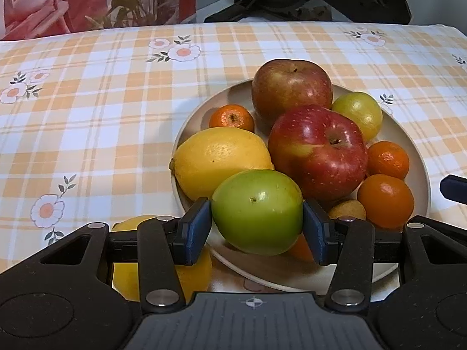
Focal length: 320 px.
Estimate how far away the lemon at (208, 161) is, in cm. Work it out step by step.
True size ≈ 5.9 cm
Edges: (175, 177), (261, 138)
Size in pixels = √((261 − 175)² + (177 − 138)²) = 94 px
Depth = focal length × true size / size in pixels = 320 × 5.9 / 94 = 20.1 cm
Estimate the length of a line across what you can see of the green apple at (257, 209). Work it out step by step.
True size ≈ 3.9 cm
Edges: (257, 169), (257, 254)
Size in pixels = 254 − 169 = 85 px
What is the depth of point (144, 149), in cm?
25.1
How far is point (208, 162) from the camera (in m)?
0.185
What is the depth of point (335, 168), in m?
0.186
